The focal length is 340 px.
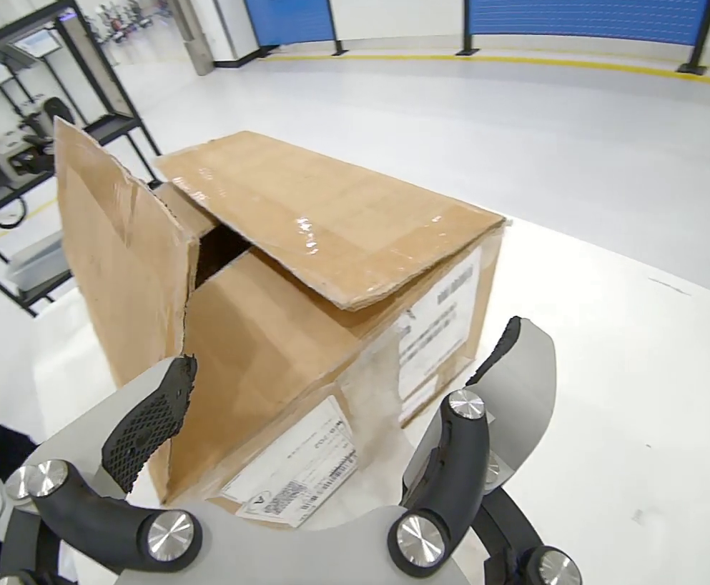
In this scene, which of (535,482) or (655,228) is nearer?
(535,482)

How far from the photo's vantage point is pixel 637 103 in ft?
6.09

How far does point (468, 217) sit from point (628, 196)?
158.8cm

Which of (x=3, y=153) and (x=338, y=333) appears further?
(x=3, y=153)

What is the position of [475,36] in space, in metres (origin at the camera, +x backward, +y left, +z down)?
(-2.727, -0.914, -1.961)

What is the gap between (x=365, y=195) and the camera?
0.796 feet

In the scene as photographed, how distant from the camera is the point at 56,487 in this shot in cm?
5.9

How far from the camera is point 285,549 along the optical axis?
55 millimetres

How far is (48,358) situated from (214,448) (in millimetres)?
425

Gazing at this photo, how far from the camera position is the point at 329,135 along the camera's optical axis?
7.501ft

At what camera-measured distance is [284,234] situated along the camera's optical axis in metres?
0.21

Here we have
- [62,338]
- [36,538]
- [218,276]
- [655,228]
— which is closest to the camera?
[36,538]

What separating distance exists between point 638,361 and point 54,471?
1.286ft

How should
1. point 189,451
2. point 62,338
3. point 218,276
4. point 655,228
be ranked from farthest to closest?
point 655,228 → point 62,338 → point 218,276 → point 189,451

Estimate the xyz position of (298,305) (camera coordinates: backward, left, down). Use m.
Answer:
(-0.197, 0.036, 0.008)

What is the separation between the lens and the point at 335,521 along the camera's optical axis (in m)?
0.25

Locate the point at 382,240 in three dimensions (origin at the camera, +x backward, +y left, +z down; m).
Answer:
(-0.203, -0.013, -0.029)

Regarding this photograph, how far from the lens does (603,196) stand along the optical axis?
144.3cm

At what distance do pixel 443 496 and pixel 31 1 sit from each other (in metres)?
5.69

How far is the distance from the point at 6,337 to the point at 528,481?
2327 mm

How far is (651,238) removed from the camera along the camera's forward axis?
4.140ft

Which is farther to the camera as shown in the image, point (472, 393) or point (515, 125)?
point (515, 125)
